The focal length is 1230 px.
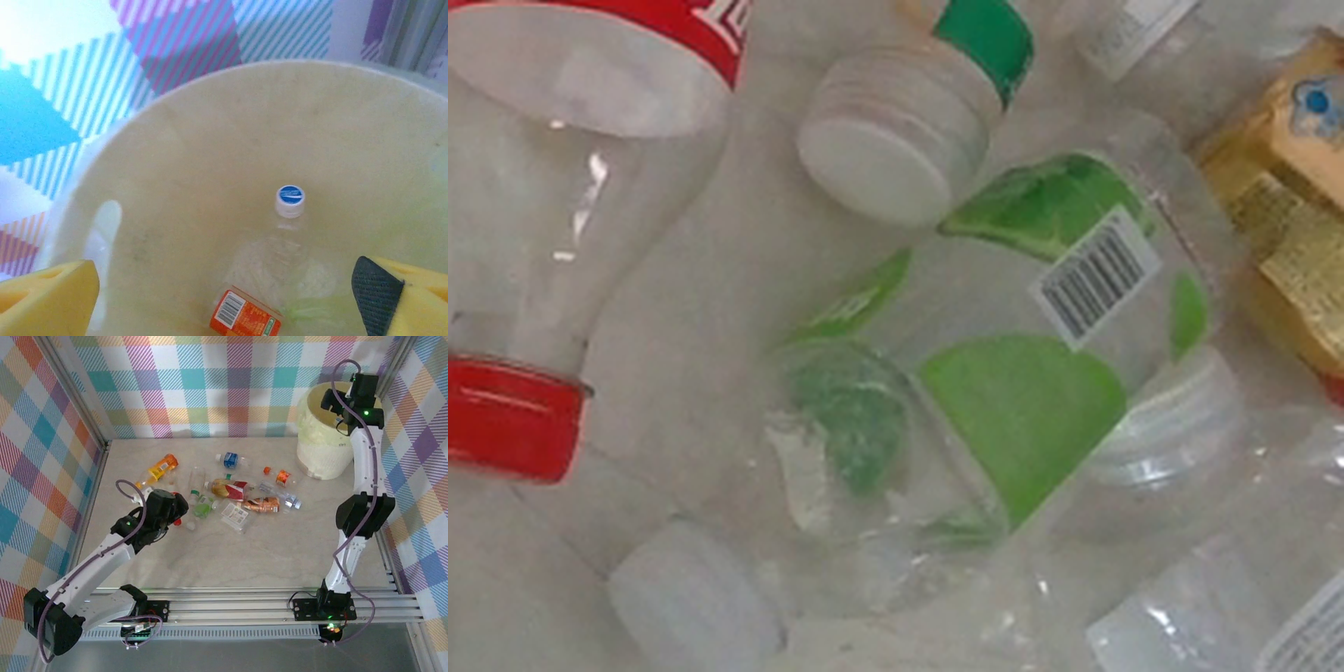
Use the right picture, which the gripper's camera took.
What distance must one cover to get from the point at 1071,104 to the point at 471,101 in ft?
0.55

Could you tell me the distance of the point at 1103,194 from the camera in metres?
0.27

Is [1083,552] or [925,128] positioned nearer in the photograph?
[925,128]

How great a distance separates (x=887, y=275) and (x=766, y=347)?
3.8 cm

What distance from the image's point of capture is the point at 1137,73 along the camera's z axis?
0.32 m

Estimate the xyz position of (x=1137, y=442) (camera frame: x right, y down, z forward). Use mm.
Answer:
(54, 24, 295)

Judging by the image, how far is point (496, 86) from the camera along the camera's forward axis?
243mm

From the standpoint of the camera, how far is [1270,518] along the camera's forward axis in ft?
0.99

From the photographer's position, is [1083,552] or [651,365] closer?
[651,365]

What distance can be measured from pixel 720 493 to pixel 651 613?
0.159ft

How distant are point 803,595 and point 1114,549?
88 millimetres

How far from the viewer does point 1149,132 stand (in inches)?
11.28

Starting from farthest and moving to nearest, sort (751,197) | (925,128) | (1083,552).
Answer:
(1083,552), (751,197), (925,128)

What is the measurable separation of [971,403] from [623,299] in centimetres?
8.2

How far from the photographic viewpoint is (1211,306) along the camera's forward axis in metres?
0.29

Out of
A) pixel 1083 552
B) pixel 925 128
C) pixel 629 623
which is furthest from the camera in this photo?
pixel 1083 552

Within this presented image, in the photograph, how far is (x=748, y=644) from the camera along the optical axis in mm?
235

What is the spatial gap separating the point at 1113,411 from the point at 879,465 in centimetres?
5.7

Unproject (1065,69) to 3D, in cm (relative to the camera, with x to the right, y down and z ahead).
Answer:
(4.7, -7.5, 34.6)

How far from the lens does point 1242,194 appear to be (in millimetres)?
311

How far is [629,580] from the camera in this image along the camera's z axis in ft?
0.78

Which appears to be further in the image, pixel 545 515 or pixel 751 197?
pixel 751 197

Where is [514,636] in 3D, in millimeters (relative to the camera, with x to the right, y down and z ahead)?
(-78, 62, 251)
